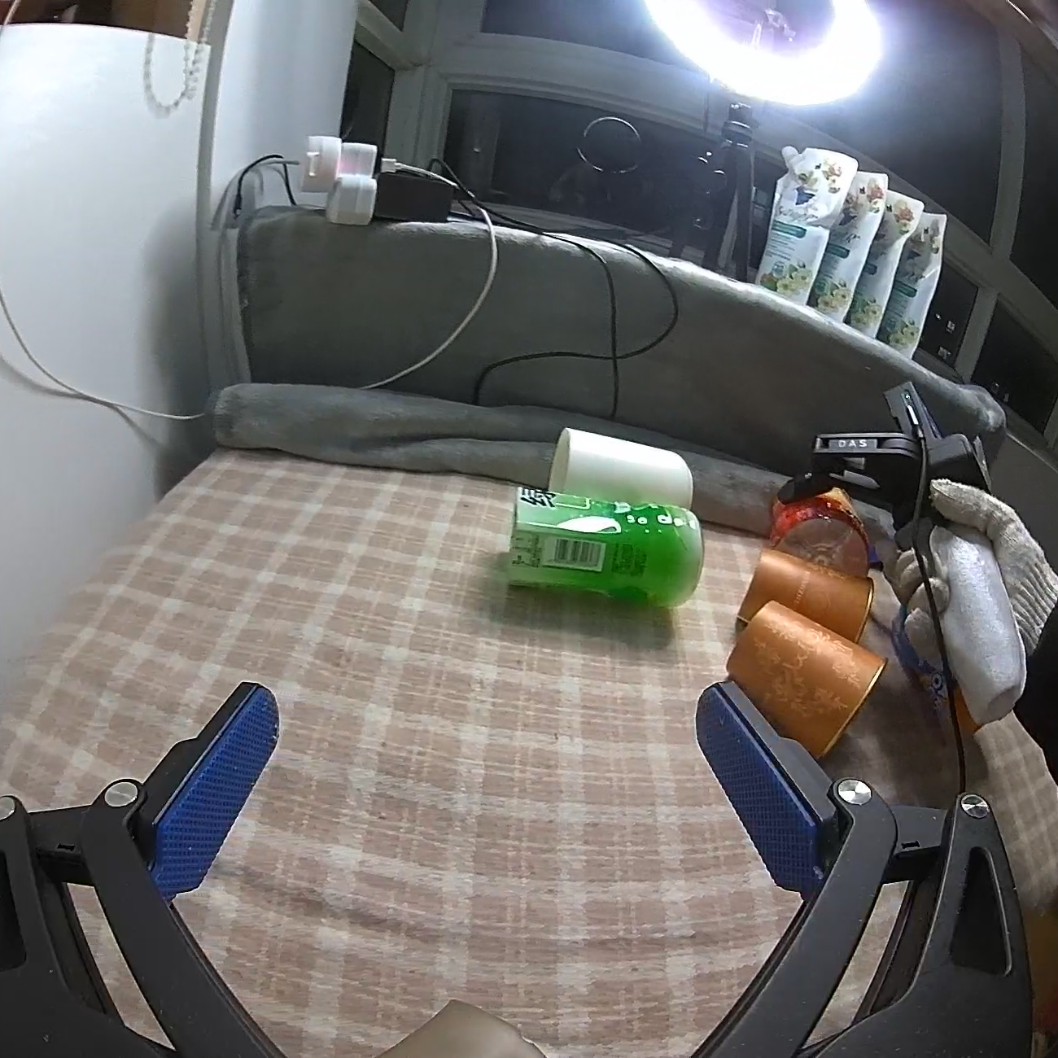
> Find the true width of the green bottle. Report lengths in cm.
5.6 centimeters
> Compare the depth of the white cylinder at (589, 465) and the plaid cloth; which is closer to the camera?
The plaid cloth
